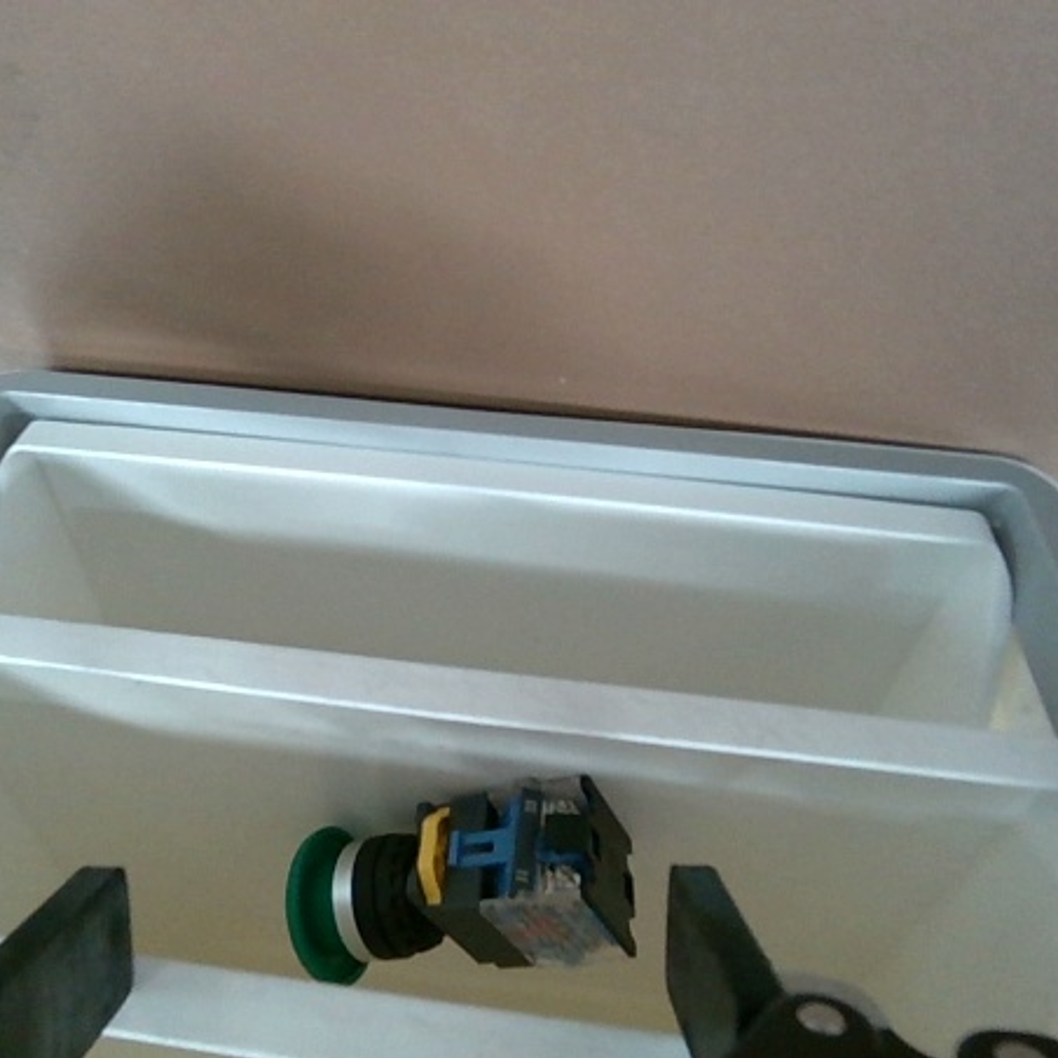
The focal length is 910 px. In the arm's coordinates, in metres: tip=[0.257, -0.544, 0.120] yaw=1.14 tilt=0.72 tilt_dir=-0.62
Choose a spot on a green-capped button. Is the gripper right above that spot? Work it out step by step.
Green-capped button: pixel (464, 888)
Spot straight below the gripper: (399, 914)
Gap right in the picture ≈ 0.009 m
Gap up in the picture ≈ -0.029 m (as if seen from straight overhead; perspective puts the point's pixel above the landing spot)
Picture right, in the arm's axes = (cos(yaw), sin(yaw)) = (cos(1.14), sin(1.14)) = (0.418, 0.909)
Picture up, in the arm's axes = (-sin(yaw), cos(yaw)) = (-0.909, 0.418)
Move = gap right · picture right + gap up · picture up = 0.009 · (0.418, 0.909) + (-0.029) · (-0.909, 0.418) = (0.030, -0.004) m
Target = tip + move = (0.257, -0.544) + (0.030, -0.004) = (0.287, -0.548) m
Distance to move = √(0.030² + (-0.004)²) = 0.030 m
Lined up (within 0.02 m)? 0.030 ≥ 0.02, so no
